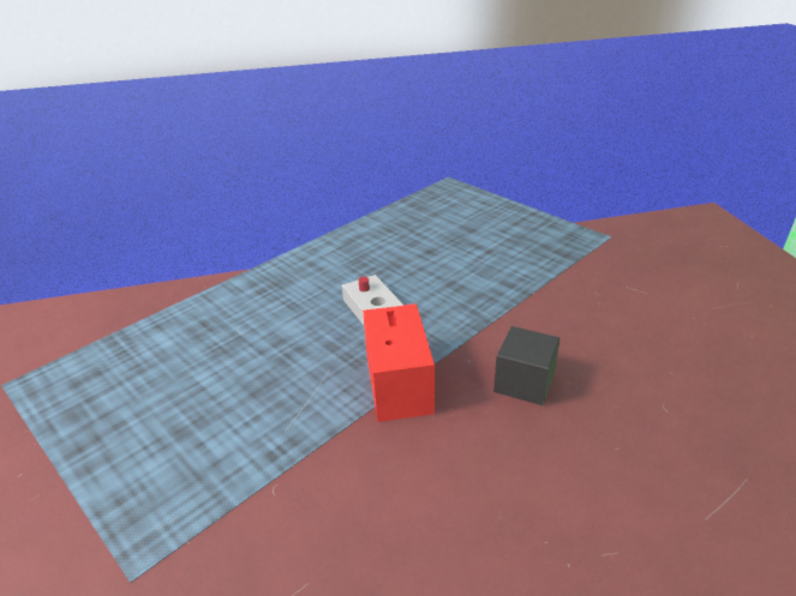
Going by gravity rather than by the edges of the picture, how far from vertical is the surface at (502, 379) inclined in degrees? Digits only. 0
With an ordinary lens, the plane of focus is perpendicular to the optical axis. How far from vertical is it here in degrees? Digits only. 35
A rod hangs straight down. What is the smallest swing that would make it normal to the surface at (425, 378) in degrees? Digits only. 90
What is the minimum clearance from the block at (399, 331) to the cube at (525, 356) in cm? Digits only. 4.3
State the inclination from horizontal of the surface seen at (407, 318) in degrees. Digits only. 0
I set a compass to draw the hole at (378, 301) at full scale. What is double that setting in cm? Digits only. 1.2
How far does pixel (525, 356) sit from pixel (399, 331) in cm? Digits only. 8.3
